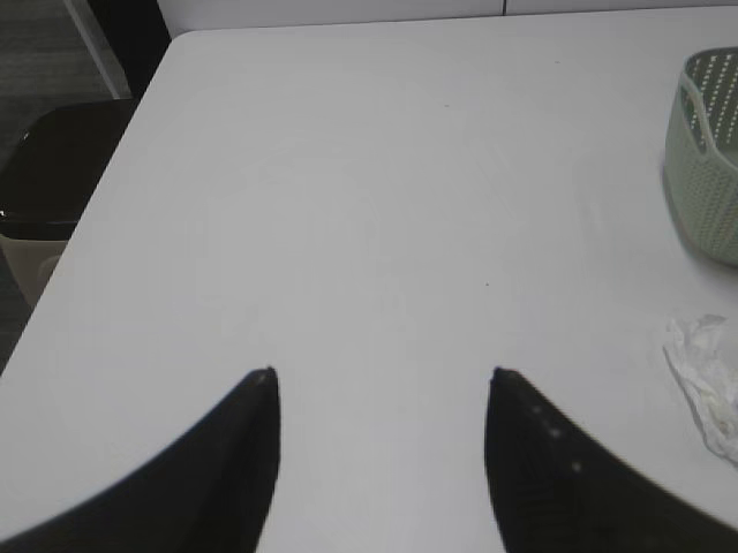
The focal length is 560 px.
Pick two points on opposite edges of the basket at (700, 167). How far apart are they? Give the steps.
True span ≈ 14.5 cm
Edge pixels: (701, 52), (701, 250)
Apparent span = 250 - 52 = 198 px
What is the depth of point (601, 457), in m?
0.083
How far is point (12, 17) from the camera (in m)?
2.077
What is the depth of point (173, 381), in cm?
36.1
